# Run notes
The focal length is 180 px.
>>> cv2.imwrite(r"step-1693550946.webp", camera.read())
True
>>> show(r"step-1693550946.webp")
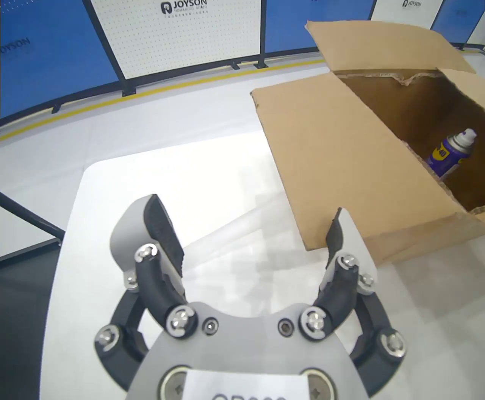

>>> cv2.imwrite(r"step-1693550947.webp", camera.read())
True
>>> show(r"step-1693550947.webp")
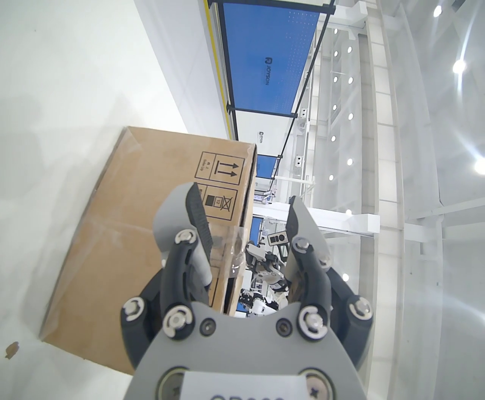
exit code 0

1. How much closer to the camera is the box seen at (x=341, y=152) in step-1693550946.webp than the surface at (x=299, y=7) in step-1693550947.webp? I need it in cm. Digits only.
136.1
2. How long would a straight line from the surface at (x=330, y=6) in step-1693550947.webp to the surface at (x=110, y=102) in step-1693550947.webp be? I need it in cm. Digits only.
225.3
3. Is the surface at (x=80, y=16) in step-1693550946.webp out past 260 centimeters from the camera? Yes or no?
no
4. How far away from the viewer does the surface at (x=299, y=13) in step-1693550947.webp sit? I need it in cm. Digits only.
157.3
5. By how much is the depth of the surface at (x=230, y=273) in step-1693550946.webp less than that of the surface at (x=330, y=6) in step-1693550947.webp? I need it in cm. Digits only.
120.7
